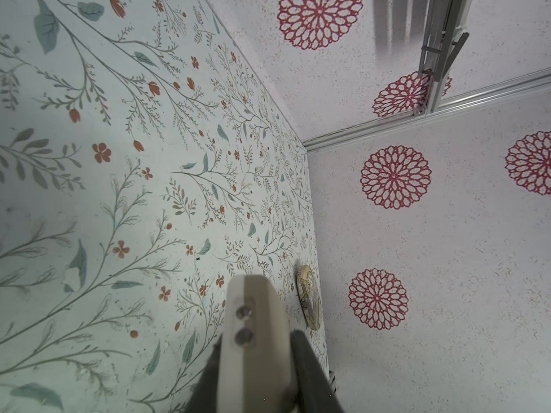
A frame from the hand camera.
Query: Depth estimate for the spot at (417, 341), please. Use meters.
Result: Maybe 0.718 meters.
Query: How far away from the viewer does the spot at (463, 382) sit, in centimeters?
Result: That's 66.2 centimeters.
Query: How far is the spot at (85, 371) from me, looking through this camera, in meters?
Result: That's 0.167 meters.
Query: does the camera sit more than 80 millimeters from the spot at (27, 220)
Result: yep
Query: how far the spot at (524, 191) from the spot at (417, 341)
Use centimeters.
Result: It's about 48.1 centimeters.
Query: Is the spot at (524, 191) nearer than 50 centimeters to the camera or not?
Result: nope
